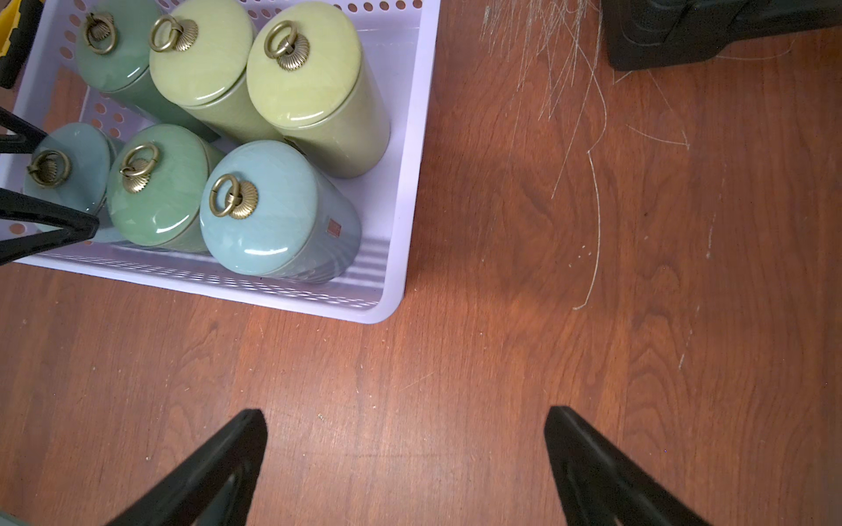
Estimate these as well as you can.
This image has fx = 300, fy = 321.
Query: Is the pale blue tea canister at 68,159 less than 60 centimetres from where the fingers end? Write 1 for yes and 0 for no.
Result: 1
Query: If I want the fingers aimed exactly at the lavender basket at 400,191, how do I shift them without going forward? Use a full sentence.
Result: The sideways and vertical offset from the gripper's axis to the lavender basket at 400,191 is 0.5 centimetres to the left and 4.6 centimetres up.
Query: How far ahead along the tool axis is the lavender basket at 400,191 from the TCP? Use a full sentence.
Result: The gripper's remaining advance to be level with the lavender basket at 400,191 is 9.9 centimetres.
